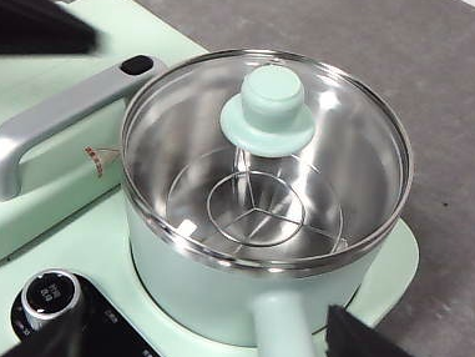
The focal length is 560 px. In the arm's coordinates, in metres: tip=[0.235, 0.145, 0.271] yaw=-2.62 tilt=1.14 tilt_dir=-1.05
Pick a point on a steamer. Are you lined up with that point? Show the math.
Steamer: pixel (192, 292)
Going straight down, the gripper lands: below the picture
Gap right in the picture ≈ -0.003 m
Gap up in the picture ≈ 0.101 m
Picture right, in the arm's axes = (cos(yaw), sin(yaw)) = (cos(-2.62), sin(-2.62)) = (-0.867, -0.498)
Picture up, in the arm's axes = (-sin(yaw), cos(yaw)) = (0.498, -0.867)
Move = gap right × picture right + gap up × picture up = -0.003 × (-0.867, -0.498) + 0.101 × (0.498, -0.867) = (0.053, -0.086) m
New position = tip + move = (0.235, 0.145) + (0.053, -0.086) = (0.288, 0.059) m
Length of the move = √(0.053² + (-0.086)²) = 0.101 m
Lined up (within 0.02 m)? 0.101 ≥ 0.02, so no
